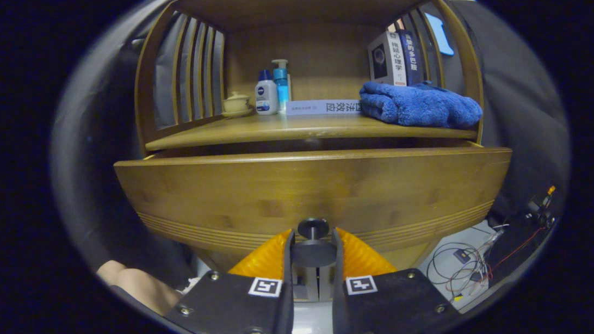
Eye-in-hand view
Q: Has the saucer at (x=237, y=114) got more than 20 centimetres of space between it and the camera?
A: yep
Q: The flat-lying book at (x=324, y=107) is how far from the spot at (x=226, y=91)? [centimetres]
A: 34.7
Q: How much greater is the camera distance to the spot at (x=226, y=91) than to the countertop at (x=299, y=128)? [centimetres]
A: 29.7
